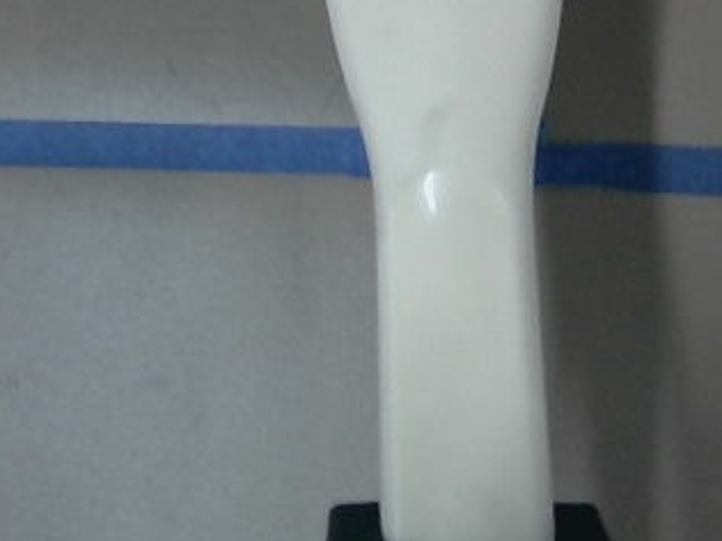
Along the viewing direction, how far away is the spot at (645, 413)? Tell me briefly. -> Looking through the camera, the spot at (645, 413) is about 23.8 cm away.
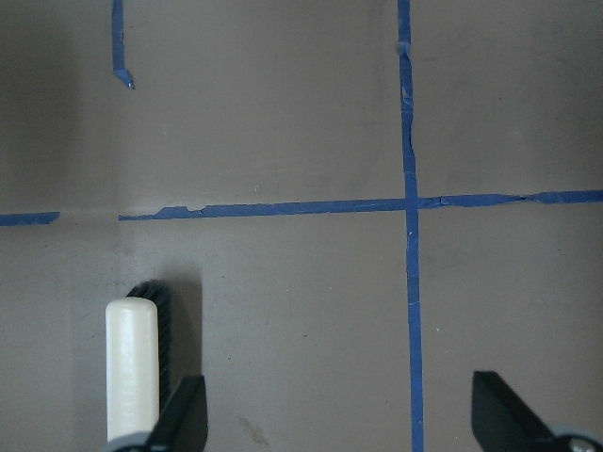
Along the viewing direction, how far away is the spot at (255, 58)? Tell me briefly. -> Looking through the camera, the spot at (255, 58) is about 37.0 cm away.
